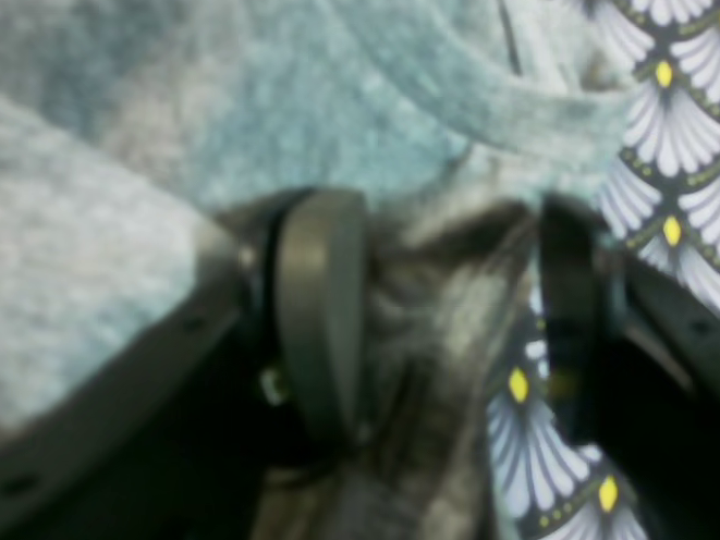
the spot at column 664, row 146 camera distance (metres):
0.134
line length the spot at column 327, row 391 to the spot at column 266, row 311 (metres):
0.014
measured depth of the spot at column 650, row 146 (metres):
0.134
the spot at column 392, row 267 range from camera (metres):
0.106
distance the spot at column 516, row 456 to the spot at column 664, row 146 (metres):
0.081
the spot at column 327, row 391 camera depth (metres):
0.088
distance from the spot at column 650, row 146 to the spot at column 295, row 527 (metres):
0.112
